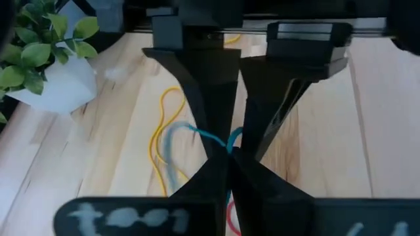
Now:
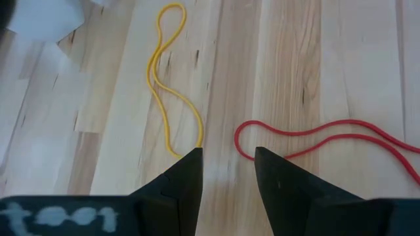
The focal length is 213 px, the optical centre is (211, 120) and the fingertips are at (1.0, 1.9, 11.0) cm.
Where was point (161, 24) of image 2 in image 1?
[163, 104]
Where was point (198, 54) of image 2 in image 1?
[195, 133]
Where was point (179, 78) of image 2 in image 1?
[178, 153]
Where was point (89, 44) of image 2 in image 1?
[99, 116]
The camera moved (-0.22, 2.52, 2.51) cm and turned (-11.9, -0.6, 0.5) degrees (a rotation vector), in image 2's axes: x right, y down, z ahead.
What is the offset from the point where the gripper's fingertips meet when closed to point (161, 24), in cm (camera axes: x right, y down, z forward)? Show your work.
In image 1: (163, 104)
Lens distortion: small
With the camera's turn undone = (163, 104) rotated by (11.9, 0.6, -0.5) degrees = (163, 59)
Shift in y = 59 - 24 = 35 px
Pixels from centre = 59 - 120 = -61 px
Depth = (focal length * move down - pixels from centre * move ahead) / shift = (213 * 2.52 - (-61) * 2.51) / 35 = (536.76 - (-153.11)) / 35 = 689.87 / 35 = 19.7 cm
Right of the camera = (x - centre x) * depth / focal length = (161 - 211) * 19.7 / 213 = -4.6 cm
Down from the camera = (y - centre y) * depth / focal length = (24 - 120) * 19.7 / 213 = -8.9 cm
Offset = (right, down, depth) - fingertips = (-4.6, -8.9, 19.7) - (1.0, 1.9, 11.0) = (-5.6, -10.8, 8.7) cm
Between the fingers? no
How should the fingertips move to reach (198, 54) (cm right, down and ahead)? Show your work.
In image 1: (195, 133)
Lens distortion: small
With the camera's turn undone = (195, 133) rotated by (11.9, 0.6, -0.5) degrees = (197, 89)
Shift in y = 89 - 54 = 35 px
Pixels from centre = 89 - 120 = -31 px
Depth = (focal length * move down - pixels from centre * move ahead) / shift = (213 * 2.52 - (-31) * 2.51) / 35 = (536.76 - (-77.81)) / 35 = 614.57 / 35 = 17.6 cm
Right of the camera = (x - centre x) * depth / focal length = (198 - 211) * 17.6 / 213 = -1.1 cm
Down from the camera = (y - centre y) * depth / focal length = (54 - 120) * 17.6 / 213 = -5.5 cm
Offset = (right, down, depth) - fingertips = (-1.1, -5.5, 17.6) - (1.0, 1.9, 11.0) = (-2.1, -7.4, 6.6) cm
Between the fingers? no
